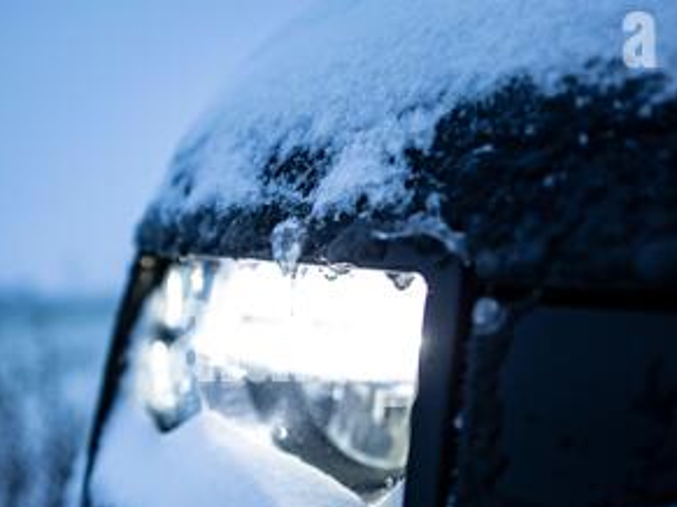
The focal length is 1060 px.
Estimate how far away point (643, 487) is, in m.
0.32
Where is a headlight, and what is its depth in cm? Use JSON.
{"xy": [268, 461], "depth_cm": 45.0}
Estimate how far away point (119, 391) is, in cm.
58.7
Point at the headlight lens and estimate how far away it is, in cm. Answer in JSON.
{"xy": [291, 361], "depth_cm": 44.4}
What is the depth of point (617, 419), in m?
0.32
